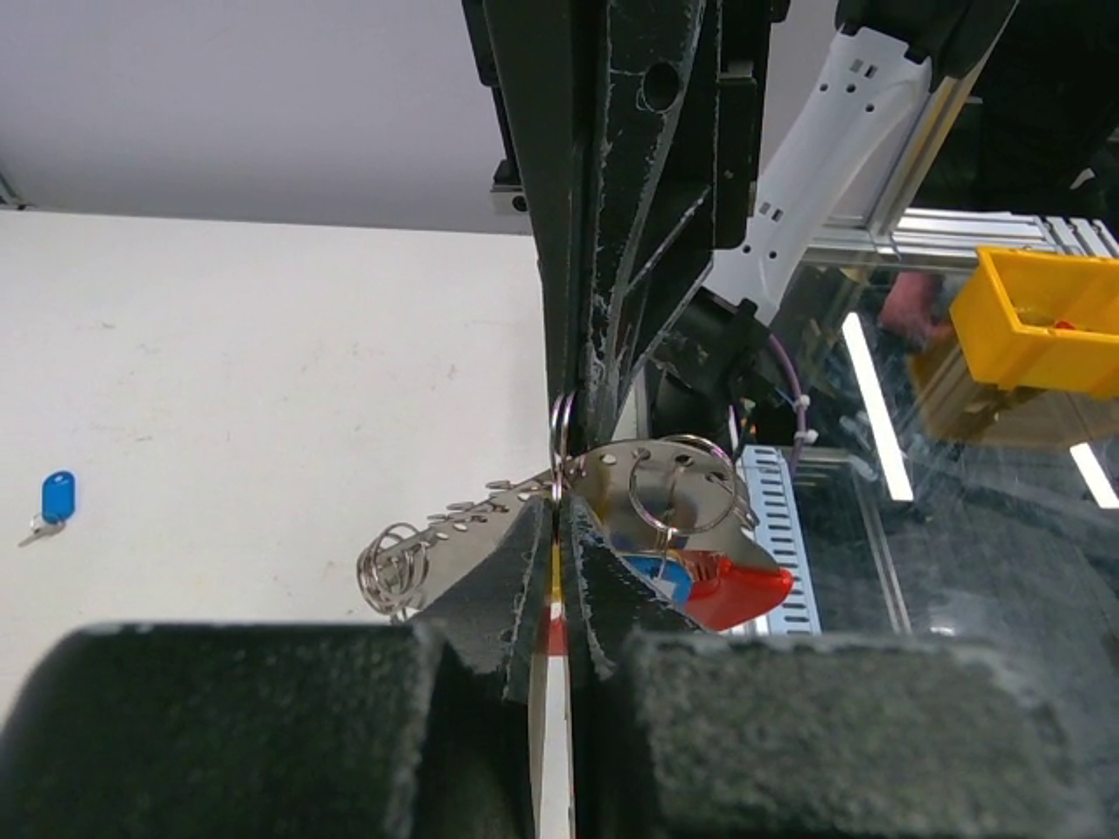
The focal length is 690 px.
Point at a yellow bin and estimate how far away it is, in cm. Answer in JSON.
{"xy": [1004, 318], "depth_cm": 60.3}
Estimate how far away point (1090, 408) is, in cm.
64.3
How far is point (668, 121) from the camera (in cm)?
14.3
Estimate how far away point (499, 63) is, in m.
0.147
